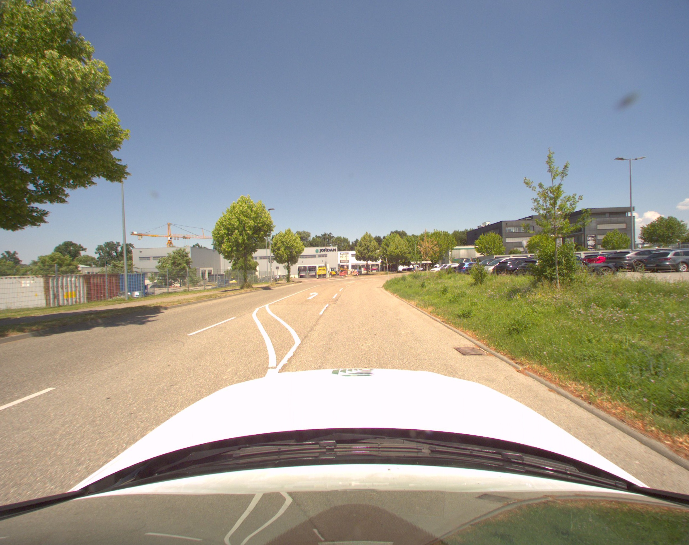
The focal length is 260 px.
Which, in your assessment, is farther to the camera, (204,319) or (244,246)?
(244,246)

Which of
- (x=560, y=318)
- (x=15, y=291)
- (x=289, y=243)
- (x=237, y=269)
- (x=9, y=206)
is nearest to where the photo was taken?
(x=560, y=318)

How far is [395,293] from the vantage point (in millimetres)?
16577

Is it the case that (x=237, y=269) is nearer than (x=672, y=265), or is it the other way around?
(x=672, y=265)

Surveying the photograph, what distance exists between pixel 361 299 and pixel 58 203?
39.3 ft

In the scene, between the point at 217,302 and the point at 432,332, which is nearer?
the point at 432,332

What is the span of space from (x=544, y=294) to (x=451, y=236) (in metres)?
50.0

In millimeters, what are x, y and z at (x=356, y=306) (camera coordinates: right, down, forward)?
(332, 1540, 11435)

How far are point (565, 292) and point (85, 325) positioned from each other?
1418 centimetres

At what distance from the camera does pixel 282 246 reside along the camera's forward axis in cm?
3541

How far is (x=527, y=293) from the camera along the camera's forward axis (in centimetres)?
856

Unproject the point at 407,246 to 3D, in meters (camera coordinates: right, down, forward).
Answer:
(14.46, -6.00, 63.65)

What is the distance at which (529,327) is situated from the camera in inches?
209

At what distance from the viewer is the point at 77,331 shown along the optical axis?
706 centimetres

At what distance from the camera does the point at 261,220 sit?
2065cm

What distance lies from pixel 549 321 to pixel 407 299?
277 inches

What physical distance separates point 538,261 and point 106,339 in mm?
13052

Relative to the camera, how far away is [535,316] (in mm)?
5952

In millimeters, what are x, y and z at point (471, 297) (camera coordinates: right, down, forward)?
(4886, 1049, 10268)

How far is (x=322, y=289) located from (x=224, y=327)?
50.7ft

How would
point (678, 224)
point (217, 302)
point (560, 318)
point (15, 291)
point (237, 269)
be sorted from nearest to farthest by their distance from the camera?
1. point (560, 318)
2. point (217, 302)
3. point (15, 291)
4. point (237, 269)
5. point (678, 224)

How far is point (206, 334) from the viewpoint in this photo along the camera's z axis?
21.2ft

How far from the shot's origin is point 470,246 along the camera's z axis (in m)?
78.4
